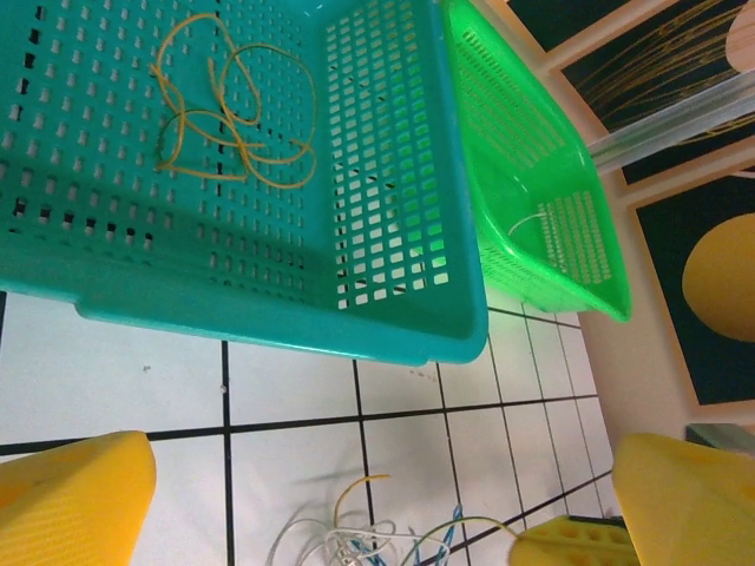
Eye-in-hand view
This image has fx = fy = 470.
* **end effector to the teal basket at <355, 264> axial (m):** 0.211
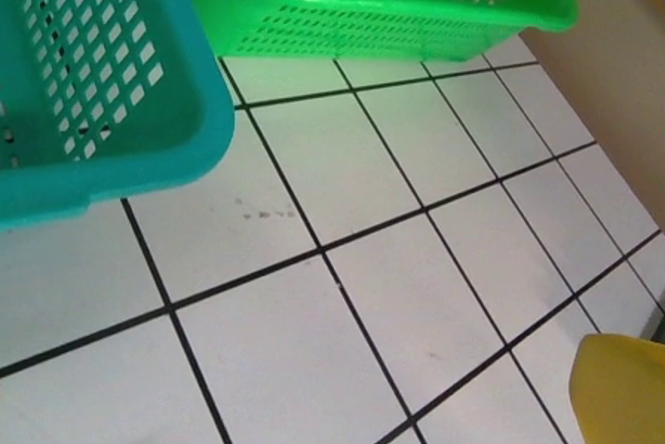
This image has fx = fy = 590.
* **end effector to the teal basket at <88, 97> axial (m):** 0.174
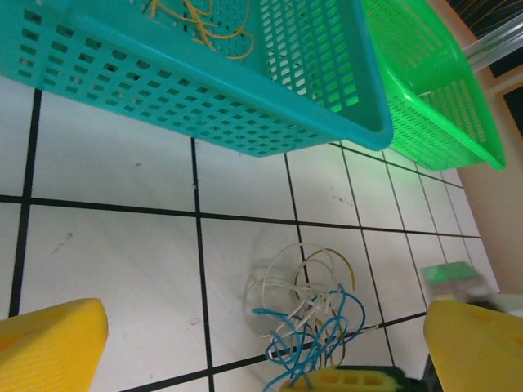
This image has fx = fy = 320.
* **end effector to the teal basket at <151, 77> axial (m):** 0.098
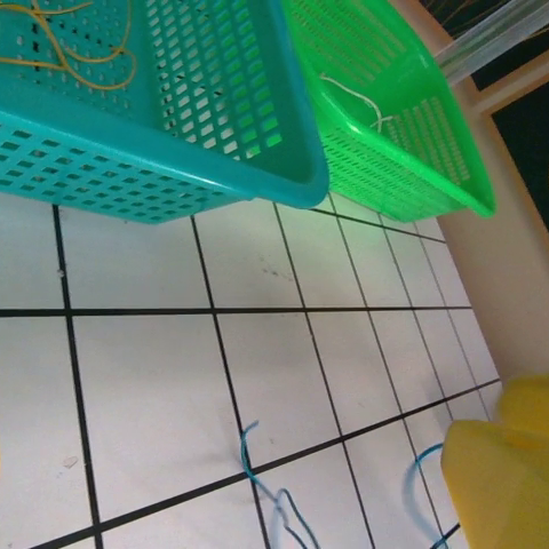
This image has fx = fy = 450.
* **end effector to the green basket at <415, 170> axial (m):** 0.308
